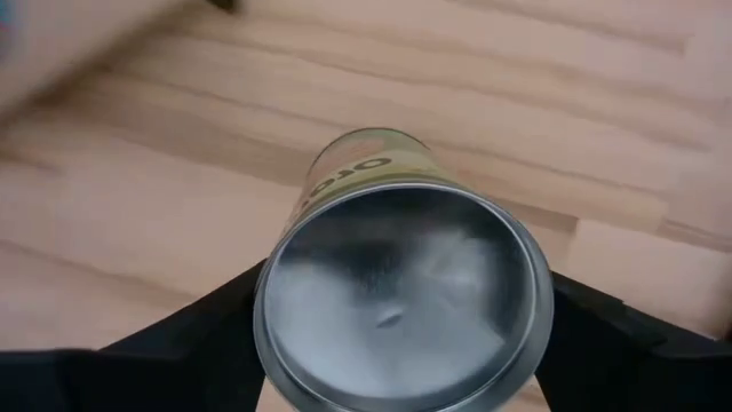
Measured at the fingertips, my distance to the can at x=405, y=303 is 0.9 inches.
